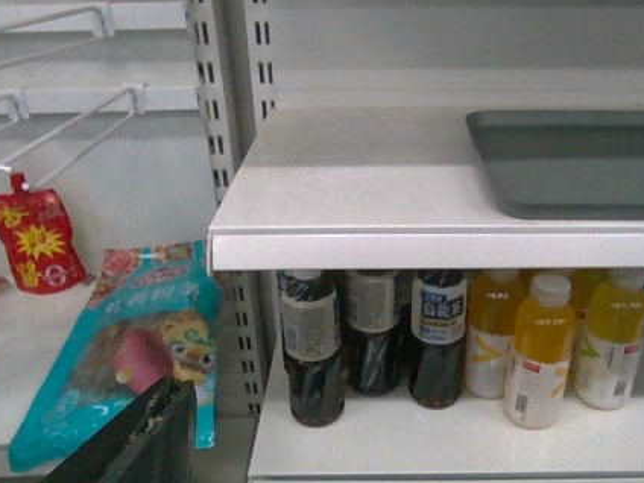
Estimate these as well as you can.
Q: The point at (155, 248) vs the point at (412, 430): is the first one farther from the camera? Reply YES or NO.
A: YES
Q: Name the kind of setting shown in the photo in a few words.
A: White store-style shelving
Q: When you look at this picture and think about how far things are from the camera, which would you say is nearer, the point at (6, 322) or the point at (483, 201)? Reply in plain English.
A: The nearer one is the point at (483, 201).
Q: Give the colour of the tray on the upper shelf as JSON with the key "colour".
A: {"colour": "grey"}
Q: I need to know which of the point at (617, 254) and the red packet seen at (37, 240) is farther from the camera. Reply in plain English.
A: That's the red packet seen at (37, 240).
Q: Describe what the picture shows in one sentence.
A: White shelving holds bottles of dark and orange drinks on a lower shelf, a grey tray on the shelf above, and a teal bag and a red pouch to the left.
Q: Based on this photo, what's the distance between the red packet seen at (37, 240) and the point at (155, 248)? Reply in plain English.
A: I'd say 15.5 cm.
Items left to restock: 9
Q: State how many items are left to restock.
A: There are 9 items left to restock.
